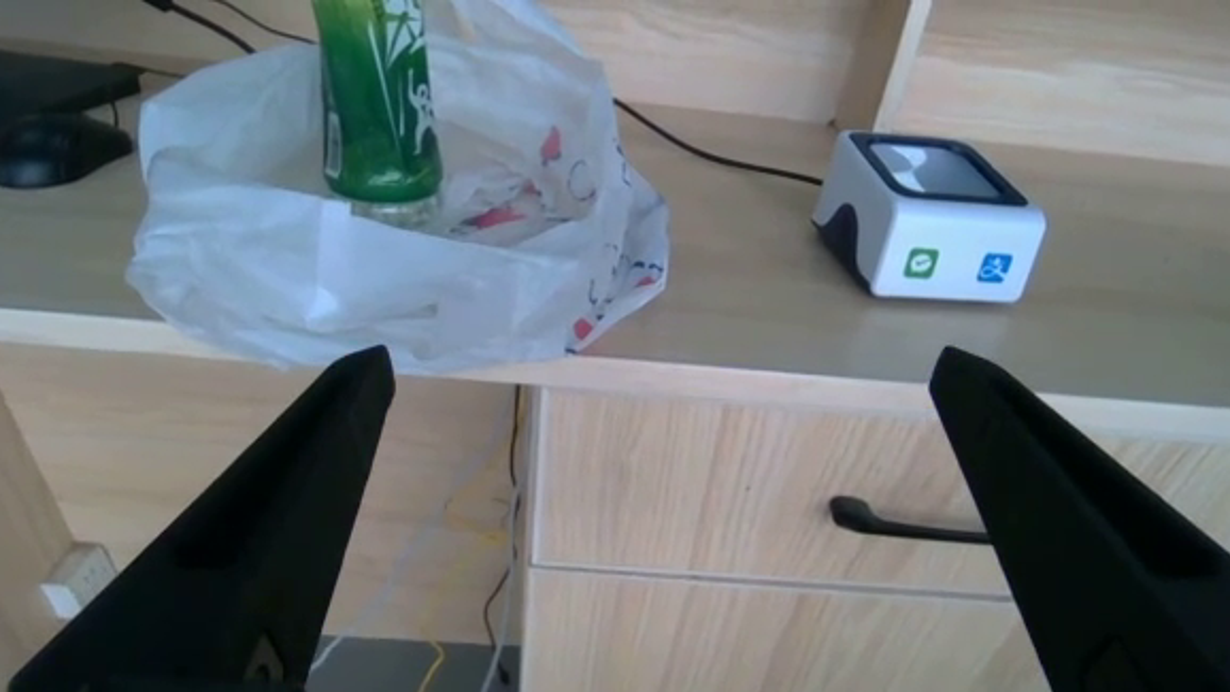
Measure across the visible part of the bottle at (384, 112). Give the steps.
Physical span ≈ 5.7 cm
Edges: (327, 116), (431, 109)
Span in the image = √((431 − 327)² + (116 − 109)²) = 104 px
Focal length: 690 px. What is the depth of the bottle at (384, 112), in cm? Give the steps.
Depth = focal length × physical span ÷ span in the image = 690 × 5.7 ÷ 104 = 37.8 cm
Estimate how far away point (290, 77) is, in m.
0.359
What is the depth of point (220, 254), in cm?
25.9
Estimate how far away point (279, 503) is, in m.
0.089
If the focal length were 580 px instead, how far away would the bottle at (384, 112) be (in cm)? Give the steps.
Depth = focal length × physical span ÷ span in the image = 580 × 5.7 ÷ 104 = 31.8 cm
